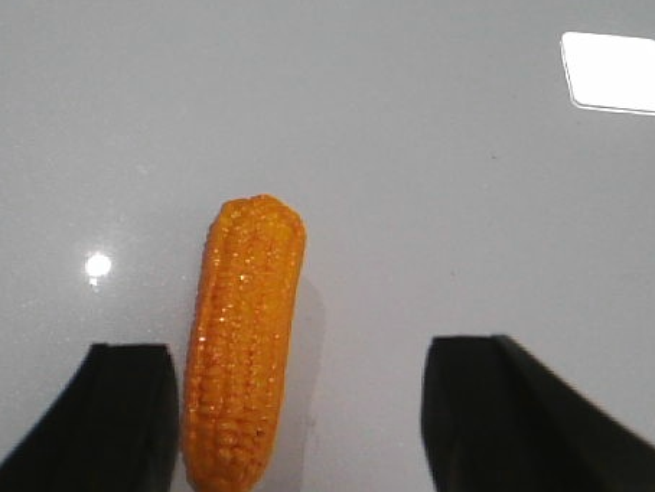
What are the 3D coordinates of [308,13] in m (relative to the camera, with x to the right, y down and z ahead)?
(-0.012, -0.150, 0.452)

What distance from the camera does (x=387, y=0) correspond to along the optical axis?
467 mm

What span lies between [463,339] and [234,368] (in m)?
0.176

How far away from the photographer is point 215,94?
0.407 meters

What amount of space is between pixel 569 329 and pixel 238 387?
0.542ft

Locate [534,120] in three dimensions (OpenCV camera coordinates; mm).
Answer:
(120, -73, 420)

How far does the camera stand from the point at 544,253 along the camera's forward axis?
37.1cm

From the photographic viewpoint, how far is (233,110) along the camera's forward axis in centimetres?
40.2

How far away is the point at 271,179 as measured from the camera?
379 millimetres

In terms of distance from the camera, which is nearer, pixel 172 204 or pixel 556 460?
pixel 556 460

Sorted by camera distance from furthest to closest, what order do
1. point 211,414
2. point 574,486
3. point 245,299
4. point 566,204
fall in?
point 566,204, point 245,299, point 211,414, point 574,486

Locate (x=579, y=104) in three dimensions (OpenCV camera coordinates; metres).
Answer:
(0.150, -0.085, 0.433)

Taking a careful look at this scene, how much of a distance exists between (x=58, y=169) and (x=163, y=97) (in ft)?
0.244

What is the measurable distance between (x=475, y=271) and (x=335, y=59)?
0.527 feet

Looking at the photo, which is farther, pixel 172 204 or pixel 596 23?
pixel 596 23

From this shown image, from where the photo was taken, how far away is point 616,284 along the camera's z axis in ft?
1.198

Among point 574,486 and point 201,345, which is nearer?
point 574,486

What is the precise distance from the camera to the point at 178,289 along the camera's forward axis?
338mm

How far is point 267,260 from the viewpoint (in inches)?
12.06

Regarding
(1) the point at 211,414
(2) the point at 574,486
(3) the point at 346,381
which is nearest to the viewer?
(2) the point at 574,486

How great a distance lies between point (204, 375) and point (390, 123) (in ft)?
0.643

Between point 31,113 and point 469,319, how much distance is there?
0.853 ft

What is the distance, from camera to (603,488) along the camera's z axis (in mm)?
80
